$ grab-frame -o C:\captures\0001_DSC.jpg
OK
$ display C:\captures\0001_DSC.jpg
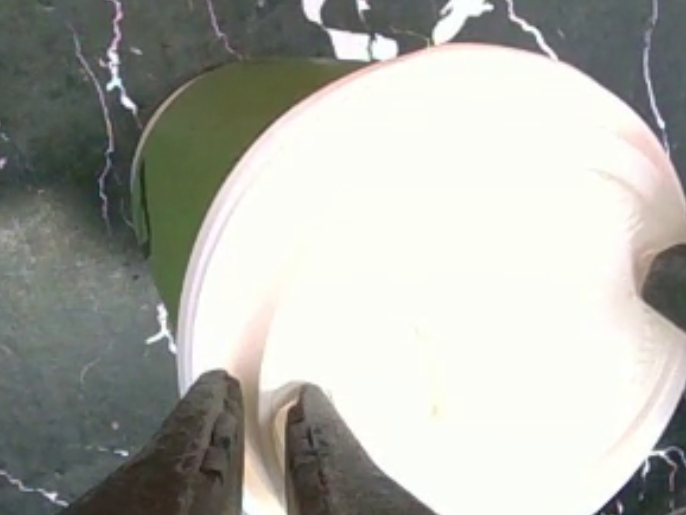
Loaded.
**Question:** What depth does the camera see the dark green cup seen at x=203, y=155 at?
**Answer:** 21 centimeters.

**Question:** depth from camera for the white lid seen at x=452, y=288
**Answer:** 15 centimeters.

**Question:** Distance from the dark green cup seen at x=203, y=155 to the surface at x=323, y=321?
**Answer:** 8 centimeters.

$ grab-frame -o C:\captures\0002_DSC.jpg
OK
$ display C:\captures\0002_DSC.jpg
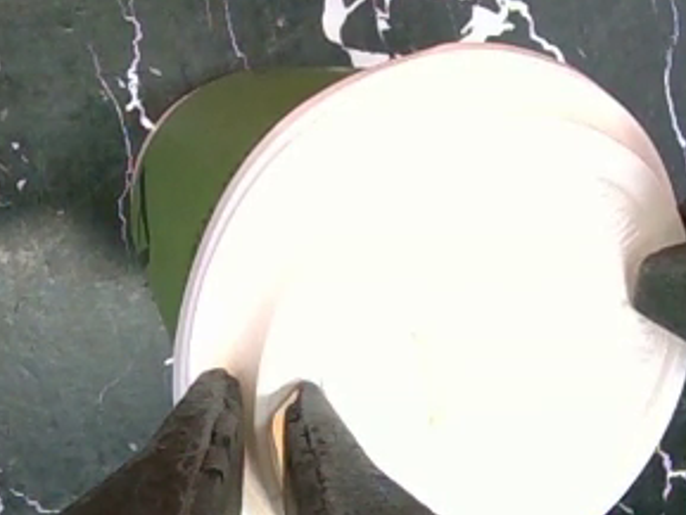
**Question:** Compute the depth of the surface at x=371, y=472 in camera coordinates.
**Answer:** 11 centimeters.

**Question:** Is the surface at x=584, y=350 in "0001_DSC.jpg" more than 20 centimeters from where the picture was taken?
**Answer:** No.

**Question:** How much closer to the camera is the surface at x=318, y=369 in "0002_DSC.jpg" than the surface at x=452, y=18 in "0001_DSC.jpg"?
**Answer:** 13 centimeters.

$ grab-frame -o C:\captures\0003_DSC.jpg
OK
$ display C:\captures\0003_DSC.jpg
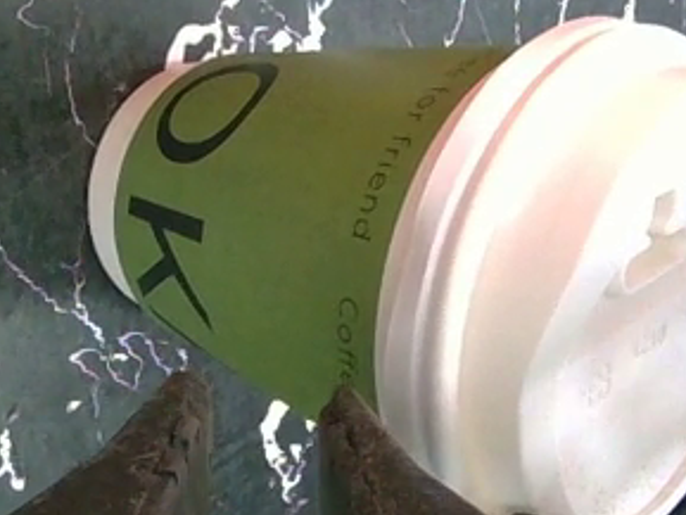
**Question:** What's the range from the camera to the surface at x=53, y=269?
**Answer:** 22 centimeters.

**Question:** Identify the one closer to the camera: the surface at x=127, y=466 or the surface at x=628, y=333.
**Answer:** The surface at x=127, y=466.

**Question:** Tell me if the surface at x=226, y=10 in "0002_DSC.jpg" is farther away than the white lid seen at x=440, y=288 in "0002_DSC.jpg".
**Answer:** Yes.

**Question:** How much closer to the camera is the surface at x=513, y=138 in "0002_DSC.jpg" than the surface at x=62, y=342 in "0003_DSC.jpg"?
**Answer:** 8 centimeters.

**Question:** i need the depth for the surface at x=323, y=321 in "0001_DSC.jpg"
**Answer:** 15 centimeters.

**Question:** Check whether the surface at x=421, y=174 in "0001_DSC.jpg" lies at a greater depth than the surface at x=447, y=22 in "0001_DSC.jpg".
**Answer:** No.

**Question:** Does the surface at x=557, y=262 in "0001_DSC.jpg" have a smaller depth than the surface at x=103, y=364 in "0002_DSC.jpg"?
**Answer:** Yes.

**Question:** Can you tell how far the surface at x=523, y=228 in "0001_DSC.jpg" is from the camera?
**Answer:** 15 centimeters.

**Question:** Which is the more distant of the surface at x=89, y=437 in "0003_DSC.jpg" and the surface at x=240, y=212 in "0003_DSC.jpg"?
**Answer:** The surface at x=89, y=437 in "0003_DSC.jpg".

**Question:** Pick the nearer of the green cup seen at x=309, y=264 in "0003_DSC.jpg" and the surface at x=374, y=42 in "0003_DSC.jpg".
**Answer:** The green cup seen at x=309, y=264 in "0003_DSC.jpg".

